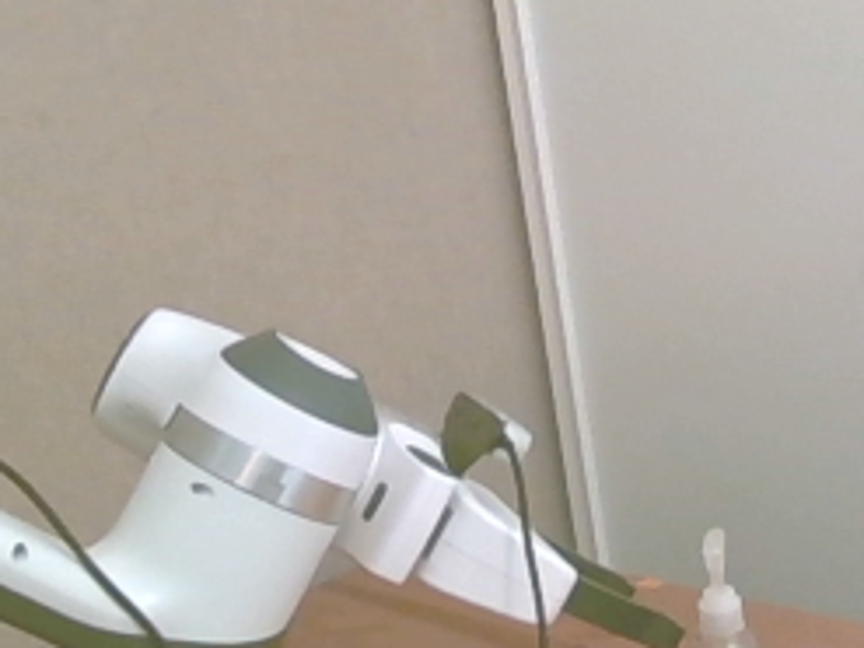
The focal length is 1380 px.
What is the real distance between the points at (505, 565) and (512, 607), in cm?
2.3
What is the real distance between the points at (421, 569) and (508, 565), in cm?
4.6
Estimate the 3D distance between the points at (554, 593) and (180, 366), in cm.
22.4
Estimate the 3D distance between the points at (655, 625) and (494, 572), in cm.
13.1
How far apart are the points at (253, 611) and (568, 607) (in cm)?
19.4
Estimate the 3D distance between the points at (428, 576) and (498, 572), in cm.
3.7
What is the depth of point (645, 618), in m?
0.80
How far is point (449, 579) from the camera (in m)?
0.72
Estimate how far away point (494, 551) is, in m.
0.72
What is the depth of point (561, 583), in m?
0.73
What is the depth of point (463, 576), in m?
0.72
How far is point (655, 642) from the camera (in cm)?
81.1
